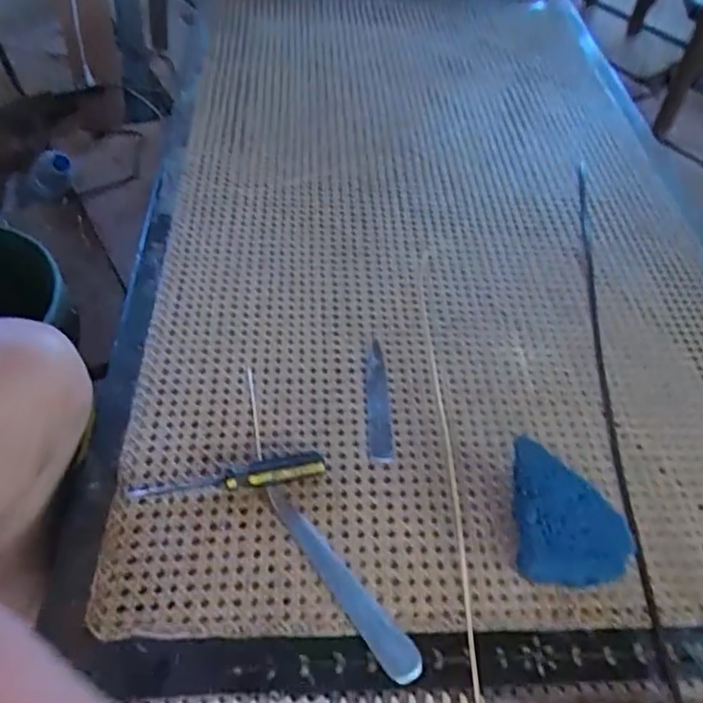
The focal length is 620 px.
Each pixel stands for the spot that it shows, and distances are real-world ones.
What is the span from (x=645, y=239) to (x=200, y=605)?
705mm

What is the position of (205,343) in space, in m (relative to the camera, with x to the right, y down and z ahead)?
(-0.154, -0.008, 0.654)

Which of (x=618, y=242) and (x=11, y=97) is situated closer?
(x=618, y=242)

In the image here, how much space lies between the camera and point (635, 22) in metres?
2.074

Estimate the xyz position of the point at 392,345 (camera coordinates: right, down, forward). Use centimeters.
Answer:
(4.3, -0.7, 66.2)

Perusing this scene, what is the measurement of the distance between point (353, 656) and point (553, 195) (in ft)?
2.235

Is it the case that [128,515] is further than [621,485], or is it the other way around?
[621,485]

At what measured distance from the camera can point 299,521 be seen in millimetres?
530

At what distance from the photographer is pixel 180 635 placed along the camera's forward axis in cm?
46.7

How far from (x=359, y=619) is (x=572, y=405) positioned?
0.304 m

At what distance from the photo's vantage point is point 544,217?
84.4cm

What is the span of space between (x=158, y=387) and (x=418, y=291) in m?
0.307

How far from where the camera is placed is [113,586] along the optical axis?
0.484 metres

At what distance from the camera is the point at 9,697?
0.876 feet

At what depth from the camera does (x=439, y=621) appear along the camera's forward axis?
0.487m

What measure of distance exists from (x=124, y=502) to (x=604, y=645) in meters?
0.408

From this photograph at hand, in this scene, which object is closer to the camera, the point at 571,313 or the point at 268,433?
the point at 268,433

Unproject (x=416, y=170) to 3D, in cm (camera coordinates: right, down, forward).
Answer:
(9.9, -27.3, 93.6)

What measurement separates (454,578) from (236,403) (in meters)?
0.256

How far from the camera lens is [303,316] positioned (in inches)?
26.84

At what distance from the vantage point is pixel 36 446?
0.498 metres

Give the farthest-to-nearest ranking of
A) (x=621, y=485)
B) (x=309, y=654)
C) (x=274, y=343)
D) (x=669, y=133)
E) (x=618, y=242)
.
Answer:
(x=669, y=133)
(x=618, y=242)
(x=274, y=343)
(x=621, y=485)
(x=309, y=654)

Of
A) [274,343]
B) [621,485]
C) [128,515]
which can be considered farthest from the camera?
[274,343]
